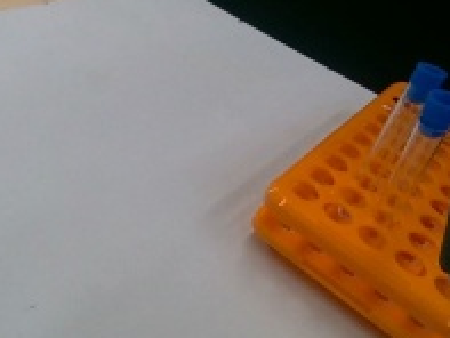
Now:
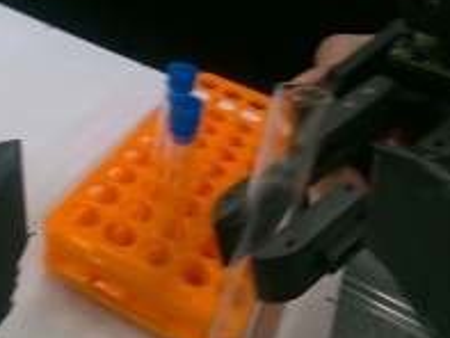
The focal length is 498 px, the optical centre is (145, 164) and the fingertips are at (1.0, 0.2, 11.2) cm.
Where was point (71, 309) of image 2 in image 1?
[274, 274]
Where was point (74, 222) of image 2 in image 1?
[294, 193]
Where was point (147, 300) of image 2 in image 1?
[360, 278]
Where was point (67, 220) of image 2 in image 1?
[288, 190]
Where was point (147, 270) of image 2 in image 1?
[365, 250]
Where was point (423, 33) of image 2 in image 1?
out of view
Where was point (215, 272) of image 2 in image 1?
[432, 266]
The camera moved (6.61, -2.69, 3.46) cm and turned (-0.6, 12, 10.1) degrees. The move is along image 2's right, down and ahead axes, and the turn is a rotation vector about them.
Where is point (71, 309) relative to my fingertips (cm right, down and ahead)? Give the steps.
Match in image 1: (274, 274)
Lens distortion: small
Without the rotation = (274, 274) rotated by (0.6, -12, -10.1) degrees = (183, 250)
Disparity in x = 183 - 71 = 112 px
Pixels from centre = 183 - 145 = 38 px
Depth = (focal length * move right - pixels from centre * move ahead) / disparity = (498 * 6.61 - 38 * 3.46) / 112 = (3291.78 - 131.48) / 112 = 3160.3 / 112 = 28.2 cm
Right of the camera = (x - centre x) * depth / focal length = (71 - 145) * 28.2 / 498 = -4.2 cm
Down from the camera = (y - centre y) * depth / focal length = (309 - 164) * 28.2 / 498 = 8.2 cm
Offset = (right, down, depth) - fingertips = (-4.2, 8.2, 28.2) - (1.0, 0.2, 11.2) = (-5.2, 8.0, 17.0) cm
If I closed now, would that point be between the fingertips? no
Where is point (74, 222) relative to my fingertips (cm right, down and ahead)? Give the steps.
Match in image 1: (294, 193)
Lens distortion: small
Without the rotation = (294, 193) rotated by (0.6, -12, -10.1) degrees = (188, 170)
Disparity in x = 188 - 74 = 114 px
Pixels from centre = 188 - 145 = 43 px
Depth = (focal length * move right - pixels from centre * move ahead) / disparity = (498 * 6.61 - 43 * 3.46) / 114 = (3291.78 - 148.78) / 114 = 3143 / 114 = 27.6 cm
Right of the camera = (x - centre x) * depth / focal length = (74 - 145) * 27.6 / 498 = -3.9 cm
Down from the camera = (y - centre y) * depth / focal length = (222 - 164) * 27.6 / 498 = 3.2 cm
Offset = (right, down, depth) - fingertips = (-3.9, 3.2, 27.6) - (1.0, 0.2, 11.2) = (-4.9, 3.0, 16.4) cm
If I closed now, would that point be between the fingertips? no
